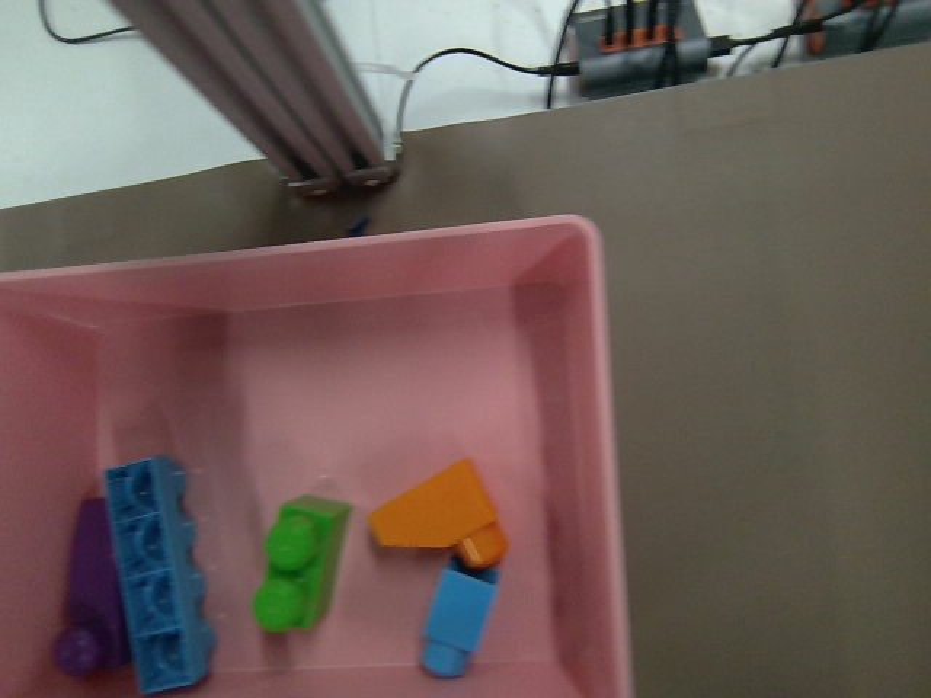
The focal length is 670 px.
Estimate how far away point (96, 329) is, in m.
0.436
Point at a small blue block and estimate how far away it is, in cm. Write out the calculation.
Position in the image: (467, 592)
Opposite edges: (430, 610), (483, 628)
Span in pixels = sqrt((483 - 430)^2 + (628 - 610)^2) = 56 px
True span ≈ 3.0 cm
Distance from the camera = focal length * true span / span in pixels = 670 * 3.0 / 56 = 35.9 cm
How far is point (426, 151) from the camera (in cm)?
42.7
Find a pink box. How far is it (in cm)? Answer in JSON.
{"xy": [338, 370], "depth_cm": 42.0}
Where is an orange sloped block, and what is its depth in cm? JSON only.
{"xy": [447, 512], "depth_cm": 37.2}
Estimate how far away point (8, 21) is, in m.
0.602
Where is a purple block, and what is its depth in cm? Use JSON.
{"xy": [92, 643], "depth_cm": 36.2}
